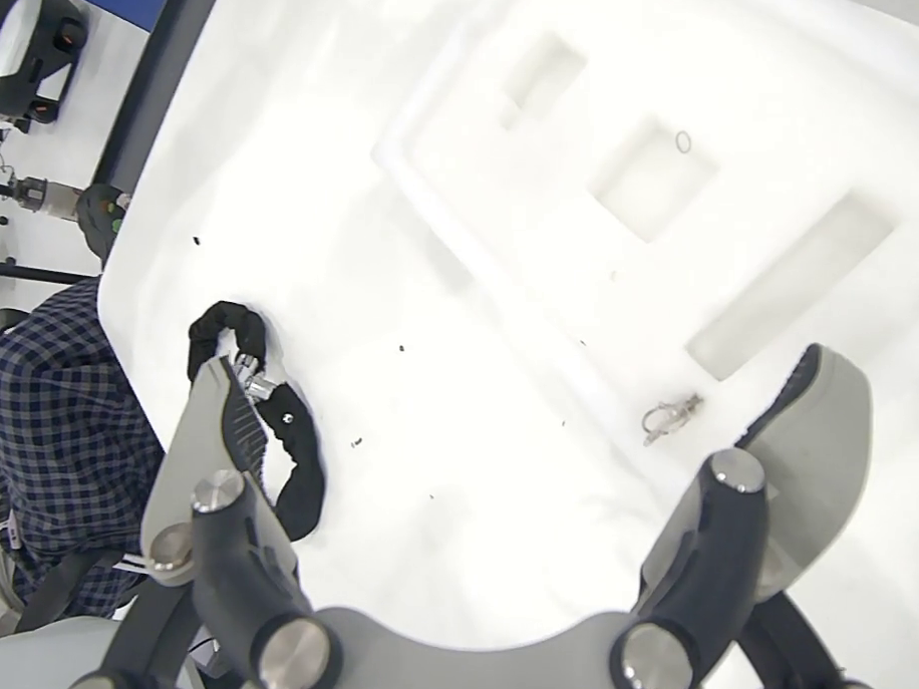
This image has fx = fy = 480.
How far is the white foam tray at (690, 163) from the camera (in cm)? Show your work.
Real size ≈ 23.7 cm
Edge pixels: (523, 352), (868, 13)
Size in the image = √((868 − 523)² + (352 − 13)²) = 484 px
Depth = focal length × real size ÷ size in the image = 480 × 23.7 ÷ 484 = 23.5 cm
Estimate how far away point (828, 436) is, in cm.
8.1
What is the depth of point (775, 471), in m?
0.079
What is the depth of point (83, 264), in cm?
214.2
